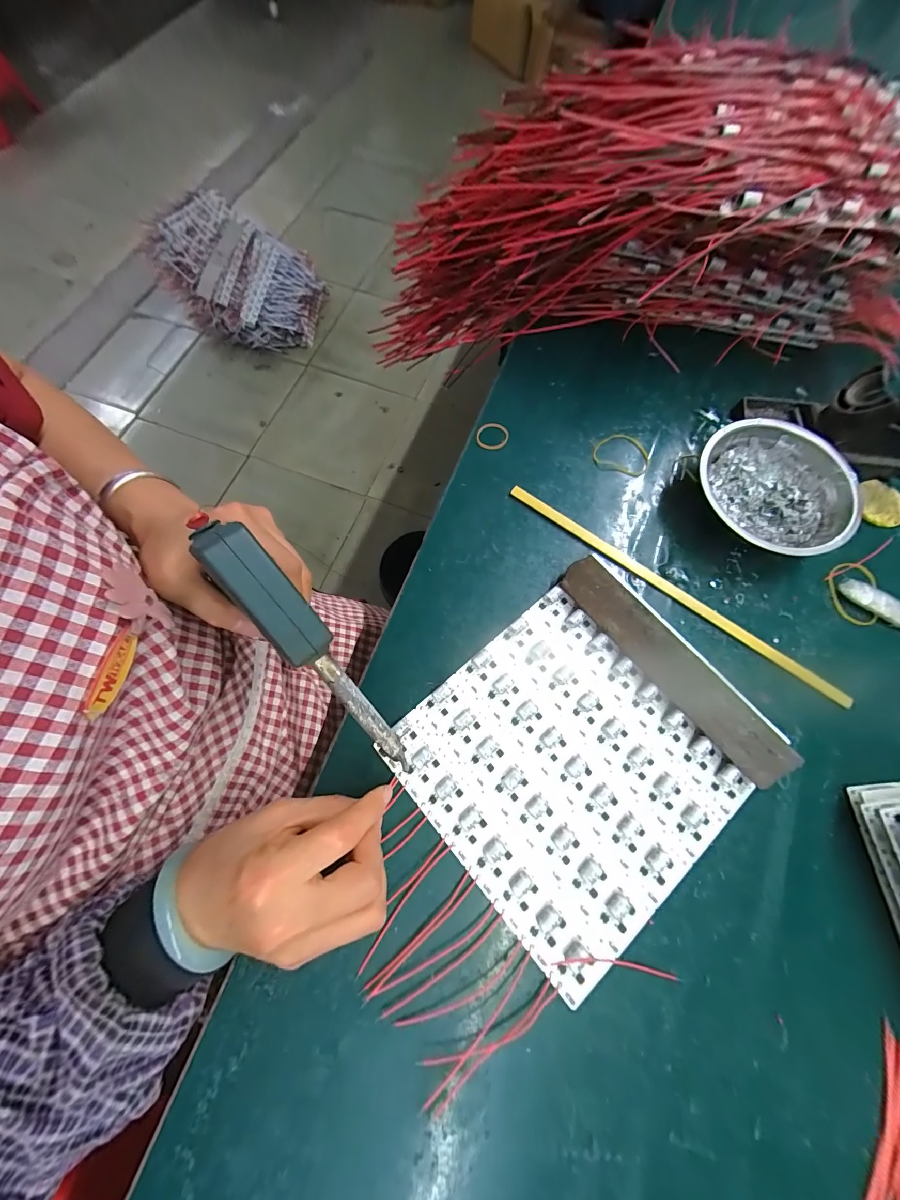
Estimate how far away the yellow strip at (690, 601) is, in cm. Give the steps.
Edges: (511, 491), (851, 706)
True size ≈ 33.9 cm
Size in pixels = √((851 − 511)² + (706 − 491)²) = 402 px
Focal length ≈ 380 px
Depth = focal length × true size ÷ size in pixels = 380 × 33.9 ÷ 402 = 32.0 cm
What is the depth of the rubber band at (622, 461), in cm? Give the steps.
Edges: (591, 455), (649, 455)
True size ≈ 5.5 cm
Size in pixels = 649 − 591 = 58 px
Depth = focal length × true size ÷ size in pixels = 380 × 5.5 ÷ 58 = 36.0 cm
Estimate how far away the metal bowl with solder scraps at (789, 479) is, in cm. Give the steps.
Edges: (701, 487), (859, 487)
True size ≈ 13.7 cm
Size in pixels = 859 − 701 = 158 px
Depth = focal length × true size ÷ size in pixels = 380 × 13.7 ÷ 158 = 32.9 cm
